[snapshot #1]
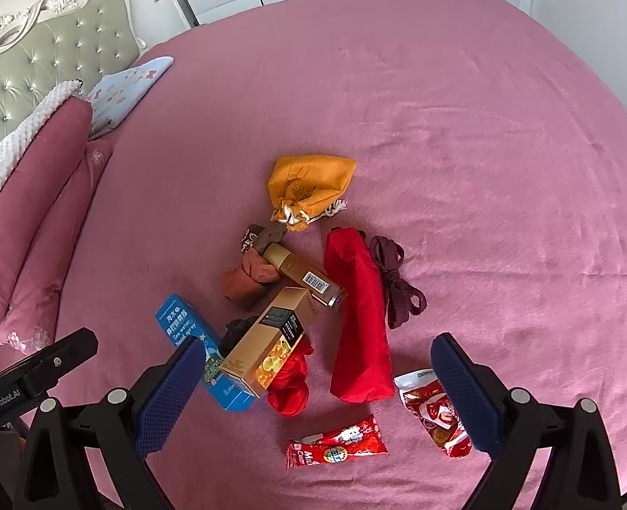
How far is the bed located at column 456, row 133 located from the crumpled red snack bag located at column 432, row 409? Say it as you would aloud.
Forty-one centimetres
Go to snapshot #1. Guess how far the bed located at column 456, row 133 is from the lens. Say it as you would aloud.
Thirty-nine centimetres
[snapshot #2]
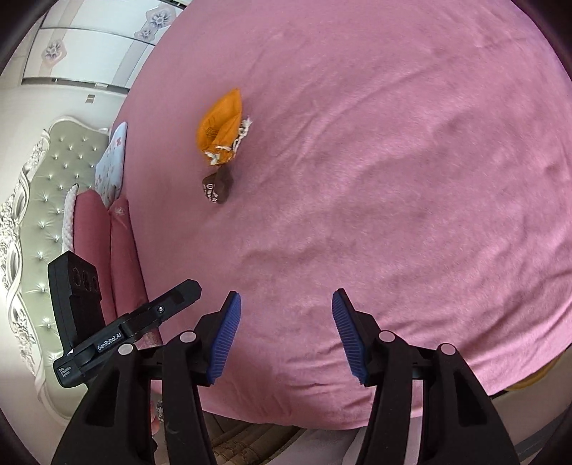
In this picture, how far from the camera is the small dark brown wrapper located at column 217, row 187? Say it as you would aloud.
Thirty-three centimetres
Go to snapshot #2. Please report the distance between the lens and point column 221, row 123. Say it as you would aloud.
Thirty-two centimetres
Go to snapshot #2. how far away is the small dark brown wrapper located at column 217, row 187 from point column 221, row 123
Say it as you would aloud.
Eleven centimetres
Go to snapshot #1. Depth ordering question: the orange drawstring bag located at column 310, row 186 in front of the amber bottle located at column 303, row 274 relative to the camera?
Nope
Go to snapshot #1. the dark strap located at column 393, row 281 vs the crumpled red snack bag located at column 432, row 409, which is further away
The dark strap
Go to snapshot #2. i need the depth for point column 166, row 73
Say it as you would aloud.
Fifty-seven centimetres
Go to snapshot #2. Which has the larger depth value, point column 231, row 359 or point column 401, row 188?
Point column 231, row 359
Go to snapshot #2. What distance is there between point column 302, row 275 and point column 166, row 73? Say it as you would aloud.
Eighty-eight centimetres
